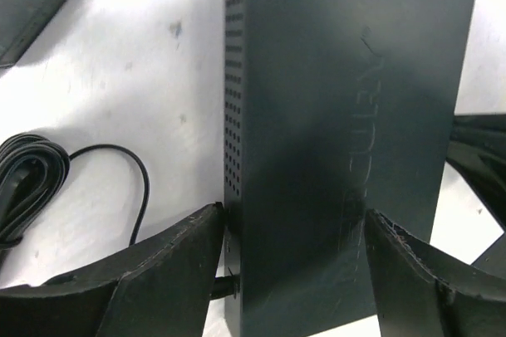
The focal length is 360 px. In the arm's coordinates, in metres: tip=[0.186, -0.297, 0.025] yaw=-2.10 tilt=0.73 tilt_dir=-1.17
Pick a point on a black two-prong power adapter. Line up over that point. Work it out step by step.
Black two-prong power adapter: pixel (9, 0)
Where the gripper would land: (292, 213)
Offset right in the image ≈ -0.083 m
Offset up in the image ≈ 0.078 m
Image right, in the arm's axes = (cos(yaw), sin(yaw)) = (cos(-2.10), sin(-2.10)) = (-0.505, -0.863)
Image up, in the arm's axes = (-sin(yaw), cos(yaw)) = (0.863, -0.505)
Move = offset right · image right + offset up · image up = -0.083 · (-0.505, -0.863) + 0.078 · (0.863, -0.505) = (0.109, 0.032) m
New position = tip + move = (0.186, -0.297) + (0.109, 0.032) = (0.295, -0.265) m
Distance to move = √(0.109² + 0.032²) = 0.114 m
Lined up to begin with (within 0.02 m)? 0.114 ≥ 0.02, so no
